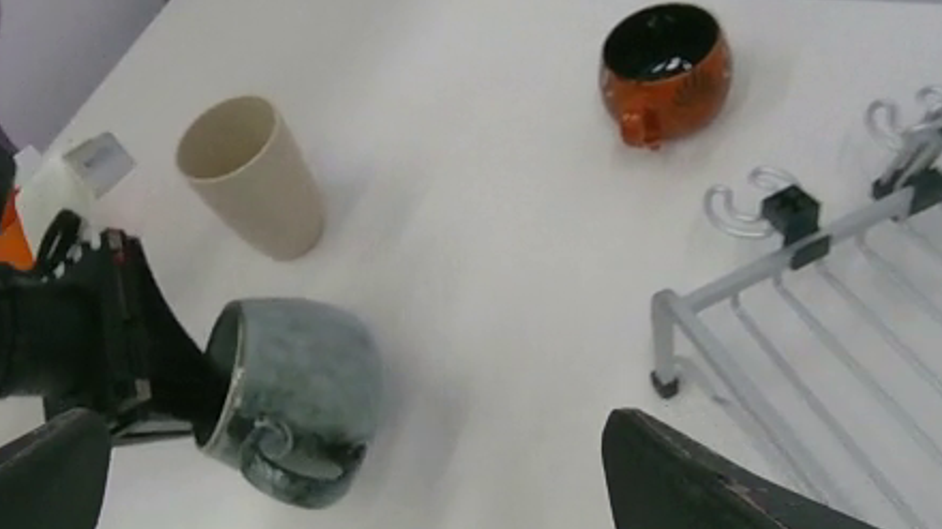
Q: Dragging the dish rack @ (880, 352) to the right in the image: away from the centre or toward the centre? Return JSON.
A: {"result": "away from the centre"}
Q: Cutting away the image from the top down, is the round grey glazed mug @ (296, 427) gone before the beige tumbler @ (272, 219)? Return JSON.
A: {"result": "no"}
